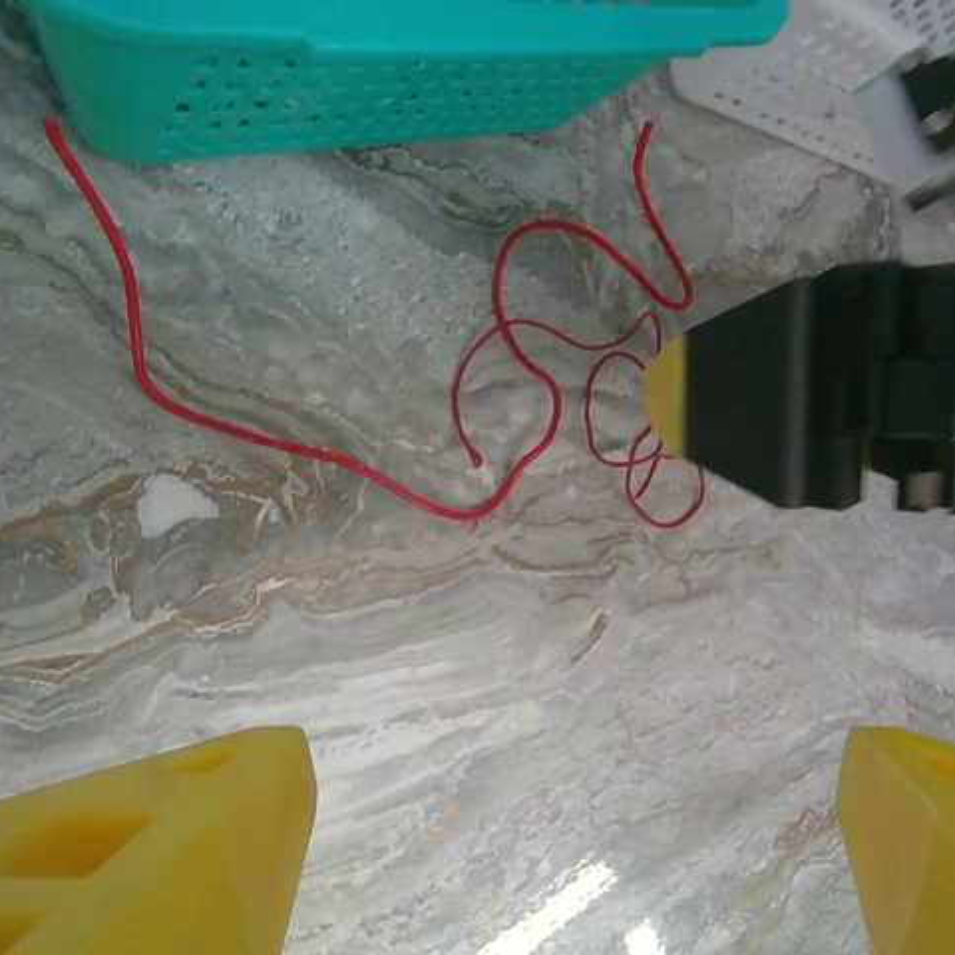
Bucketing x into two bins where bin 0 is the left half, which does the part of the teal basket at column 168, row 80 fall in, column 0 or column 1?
column 0
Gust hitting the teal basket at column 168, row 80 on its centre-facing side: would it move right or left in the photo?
left
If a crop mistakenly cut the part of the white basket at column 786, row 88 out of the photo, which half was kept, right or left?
left
